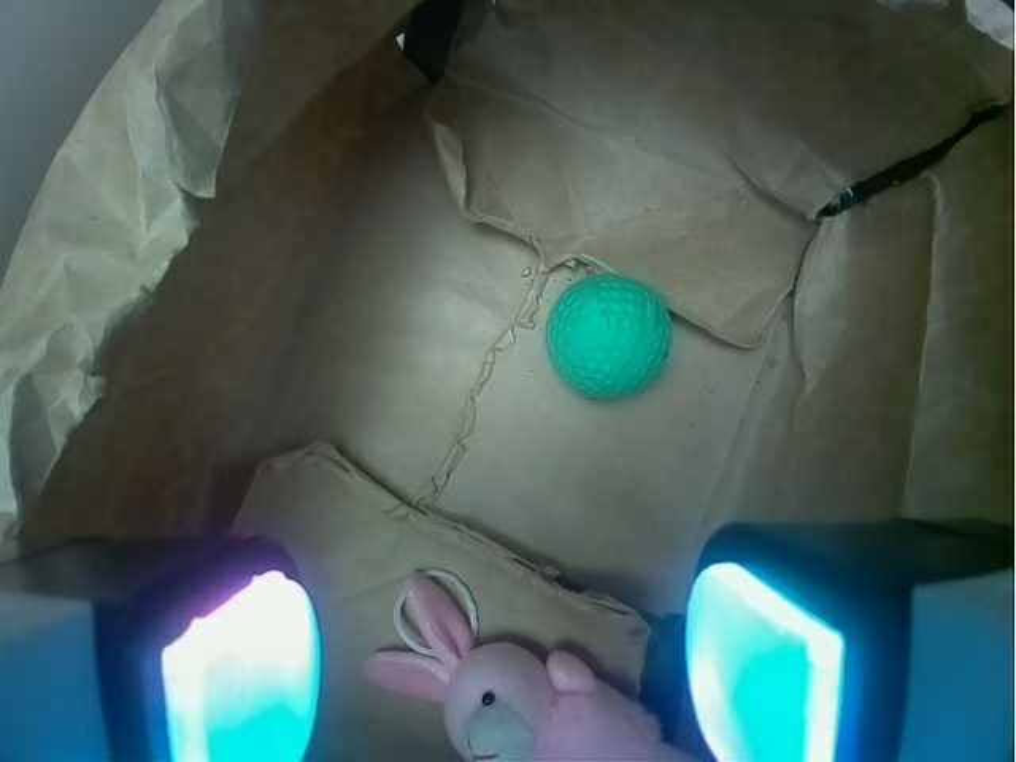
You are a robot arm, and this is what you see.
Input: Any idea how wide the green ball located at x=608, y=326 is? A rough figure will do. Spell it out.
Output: thirty-nine millimetres
